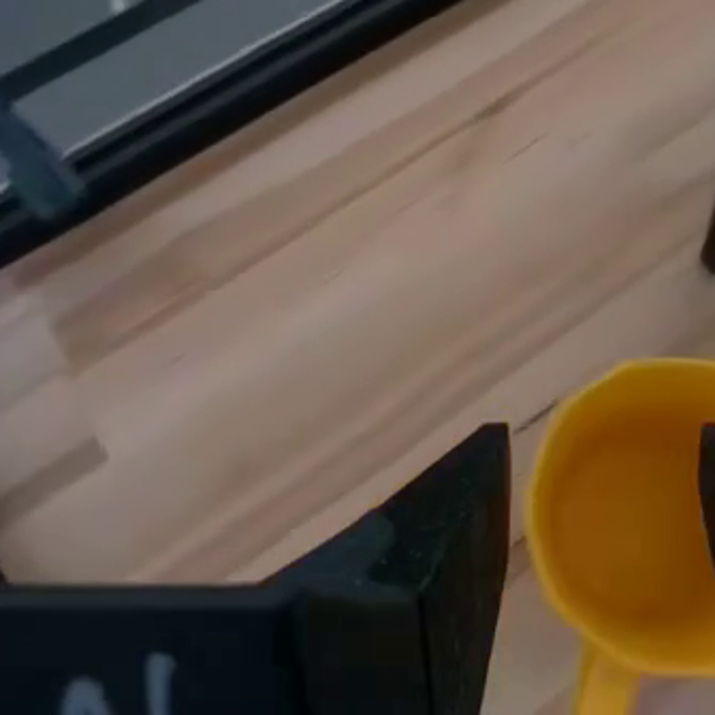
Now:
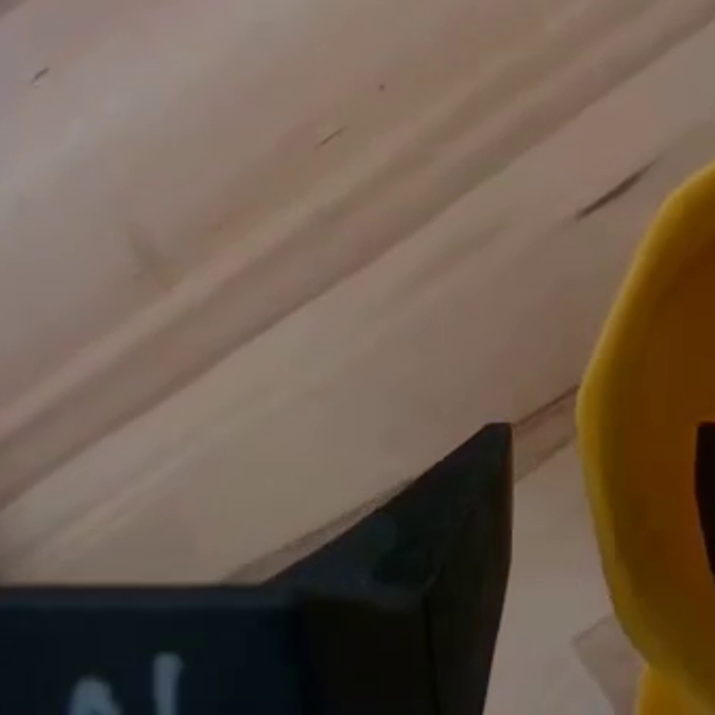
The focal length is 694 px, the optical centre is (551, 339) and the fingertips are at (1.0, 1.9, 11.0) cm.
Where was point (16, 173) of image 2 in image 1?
[151, 422]
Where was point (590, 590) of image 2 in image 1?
[551, 673]
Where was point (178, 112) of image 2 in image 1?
[268, 379]
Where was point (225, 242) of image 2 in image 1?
[295, 455]
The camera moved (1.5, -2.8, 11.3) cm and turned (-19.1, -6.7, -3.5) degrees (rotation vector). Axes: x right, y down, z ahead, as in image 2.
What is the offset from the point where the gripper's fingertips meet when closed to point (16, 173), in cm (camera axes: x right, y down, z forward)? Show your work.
Same point in image 1: (151, 422)
Lens distortion: small
With the camera's turn undone = (151, 422) rotated by (19.1, 6.7, 3.5) degrees = (249, 168)
Shift in x = 249 - 16 = 233 px
Pixels from centre = 249 - 551 = -302 px
Depth = (focal length * move right - pixels from centre * move ahead) / shift = (694 * 1.5 - (-302) * 11.3) / 233 = (1041 - (-3412.6)) / 233 = 4453.6 / 233 = 19.1 cm
Right of the camera: about -15.0 cm
Down from the camera: about -4.6 cm
From the fingertips = (right, down, depth) - fingertips = (-15.0, -4.6, 19.1) - (1.0, 1.9, 11.0) = (-16.0, -6.5, 8.1) cm
If I closed now, would that point be between the fingertips? no
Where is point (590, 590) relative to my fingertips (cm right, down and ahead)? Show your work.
Same point in image 1: (551, 673)
Lens distortion: small
With the camera's turn undone = (551, 673) rotated by (19.1, 6.7, 3.5) degrees = (617, 422)
Shift in y = 422 - 590 = -168 px
Pixels from centre = 422 - 339 = 83 px
Depth = (focal length * move down - pixels from centre * move ahead) / shift = (694 * (-2.8) - 83 * 11.3) / (-168) = (-1943.2 - 937.9) / (-168) = -2881.1 / (-168) = 17.1 cm
Right of the camera = (x - centre x) * depth / focal length = (590 - 551) * 17.1 / 694 = 1.0 cm
Down from the camera = (y - centre y) * depth / focal length = (590 - 339) * 17.1 / 694 = 6.2 cm
From the fingertips = (right, down, depth) - fingertips = (1.0, 6.2, 17.1) - (1.0, 1.9, 11.0) = (0.0, 4.3, 6.1) cm
If I closed now, would that point be between the fingertips? no
